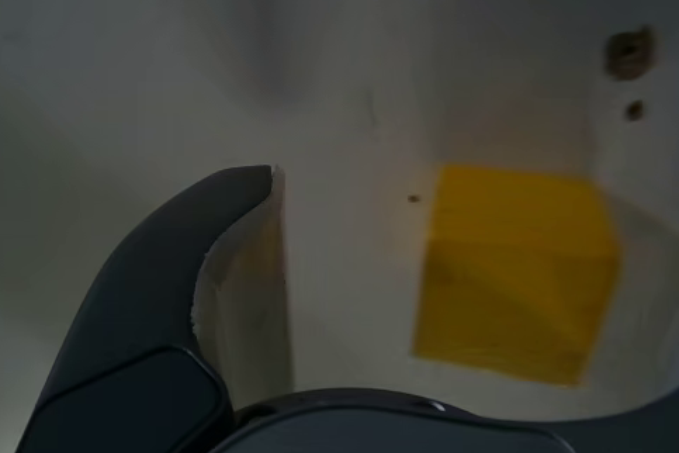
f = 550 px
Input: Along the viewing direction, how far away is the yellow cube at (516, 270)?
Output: About 11.3 cm
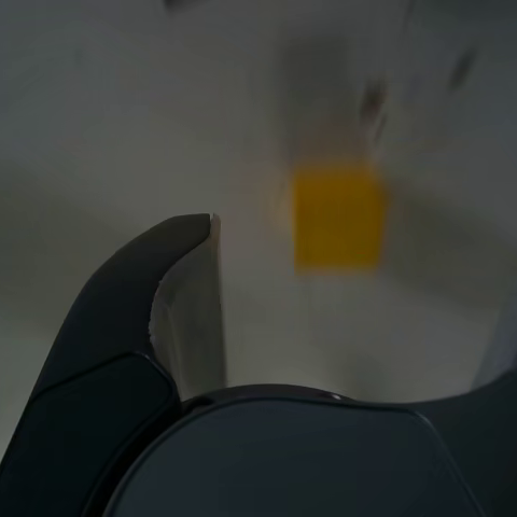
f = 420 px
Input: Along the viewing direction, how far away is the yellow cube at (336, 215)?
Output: About 19.6 cm
